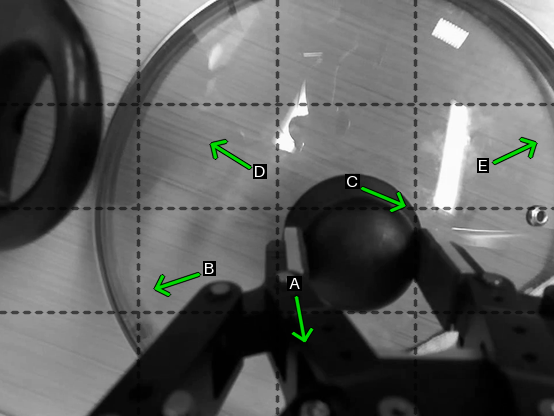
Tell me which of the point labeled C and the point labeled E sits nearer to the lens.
the point labeled C
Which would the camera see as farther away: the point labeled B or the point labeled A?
the point labeled B
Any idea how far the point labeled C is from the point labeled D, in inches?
4.0 in
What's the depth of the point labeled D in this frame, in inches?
8.4 in
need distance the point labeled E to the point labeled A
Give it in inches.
6.9 in
